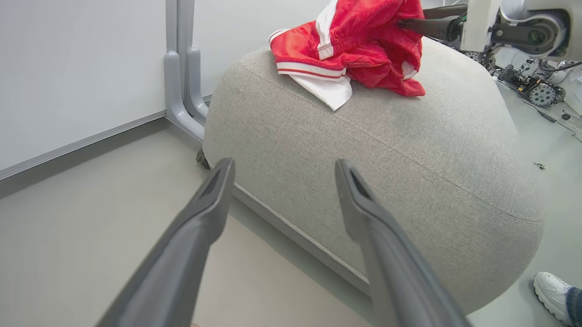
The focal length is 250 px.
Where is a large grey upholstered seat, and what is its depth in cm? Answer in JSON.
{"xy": [429, 146], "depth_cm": 33.4}
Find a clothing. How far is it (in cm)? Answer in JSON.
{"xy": [349, 46], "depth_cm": 33.5}
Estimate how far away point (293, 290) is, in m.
0.478
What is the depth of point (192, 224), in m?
0.073
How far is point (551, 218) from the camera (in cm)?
89.6
